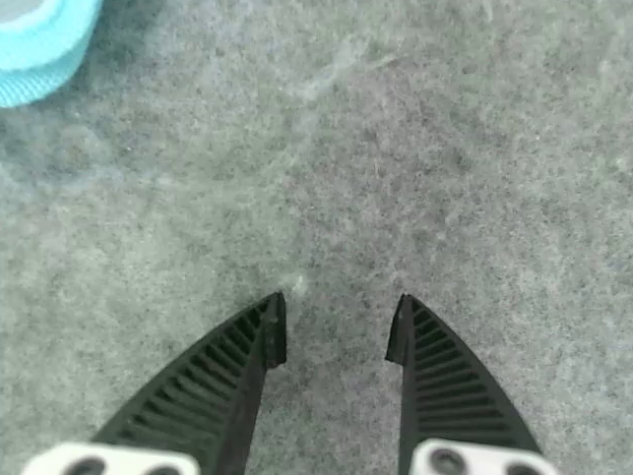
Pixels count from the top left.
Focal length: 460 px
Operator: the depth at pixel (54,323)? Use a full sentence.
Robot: The estimated depth of pixel (54,323) from the camera is 12.5 centimetres.
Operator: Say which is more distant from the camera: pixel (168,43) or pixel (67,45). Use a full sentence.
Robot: Between pixel (168,43) and pixel (67,45), the greater distance from the camera belongs to pixel (168,43).
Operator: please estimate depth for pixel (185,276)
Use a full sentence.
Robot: The camera's distance to pixel (185,276) comes out to 13.0 centimetres.
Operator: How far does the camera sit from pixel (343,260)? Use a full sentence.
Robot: Pixel (343,260) sits 13.6 centimetres from the camera.
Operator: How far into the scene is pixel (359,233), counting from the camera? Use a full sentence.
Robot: The range from the camera to pixel (359,233) is 13.7 centimetres.
